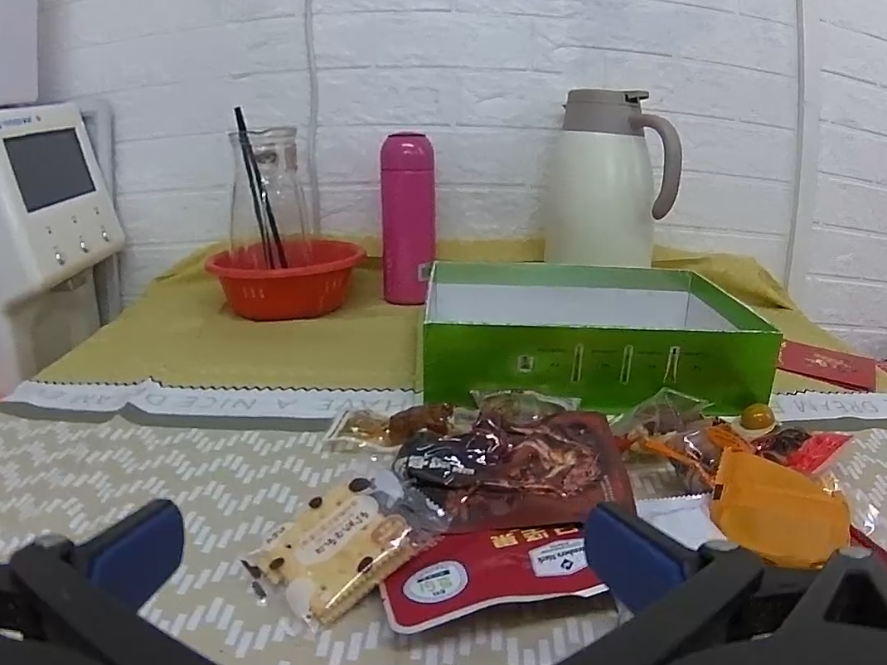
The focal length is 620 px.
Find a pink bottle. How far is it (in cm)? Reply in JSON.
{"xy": [404, 155], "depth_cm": 67.8}
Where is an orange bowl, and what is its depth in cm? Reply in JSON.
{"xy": [312, 289], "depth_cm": 65.8}
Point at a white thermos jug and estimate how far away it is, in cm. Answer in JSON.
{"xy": [603, 207], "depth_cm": 64.4}
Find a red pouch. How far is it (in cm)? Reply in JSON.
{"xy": [464, 574], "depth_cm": 25.9}
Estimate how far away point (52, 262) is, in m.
0.632
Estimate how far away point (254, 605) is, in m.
0.270
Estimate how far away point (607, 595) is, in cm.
26.6
